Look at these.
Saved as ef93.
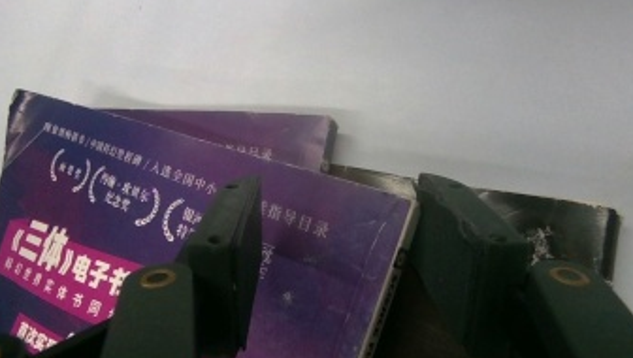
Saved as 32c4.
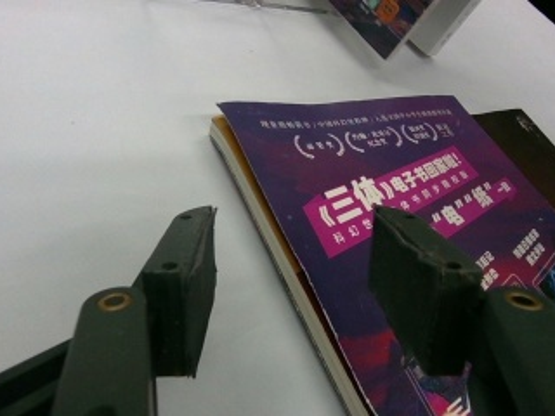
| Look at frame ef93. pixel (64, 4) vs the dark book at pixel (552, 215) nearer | The dark book at pixel (552, 215). |
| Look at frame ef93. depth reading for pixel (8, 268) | 17 centimetres. |
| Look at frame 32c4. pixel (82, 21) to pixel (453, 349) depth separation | 12 centimetres. |
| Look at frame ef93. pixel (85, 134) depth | 17 centimetres. |
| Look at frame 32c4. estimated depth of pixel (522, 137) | 28 centimetres. |
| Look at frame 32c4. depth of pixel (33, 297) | 12 centimetres. |
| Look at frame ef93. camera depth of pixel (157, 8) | 21 centimetres. |
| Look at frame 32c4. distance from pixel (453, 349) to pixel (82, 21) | 22 centimetres. |
